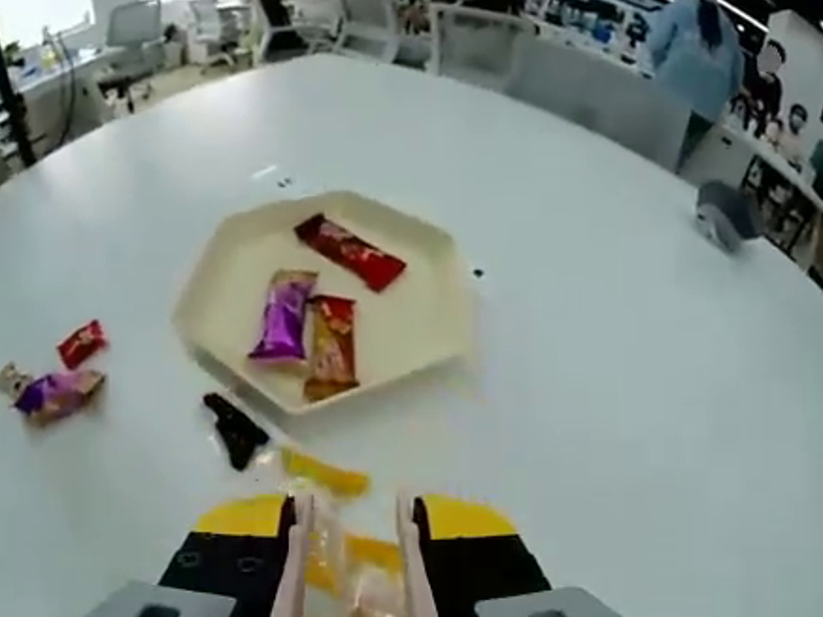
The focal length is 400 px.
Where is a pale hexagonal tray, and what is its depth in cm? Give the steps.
Position in the image: (414, 325)
Edge pixels: (186, 341), (457, 251)
Size in pixels = sqrt((457 - 186)^2 + (341 - 251)^2) = 286 px
True size ≈ 21.7 cm
Distance = focal length * true size / size in pixels = 400 * 21.7 / 286 = 30.3 cm
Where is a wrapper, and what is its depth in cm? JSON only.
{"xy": [284, 316], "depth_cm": 26.2}
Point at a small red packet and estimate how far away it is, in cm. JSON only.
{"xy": [87, 340], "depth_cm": 25.3}
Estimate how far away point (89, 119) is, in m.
1.86
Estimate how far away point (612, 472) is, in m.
0.21
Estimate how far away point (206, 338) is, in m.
0.27
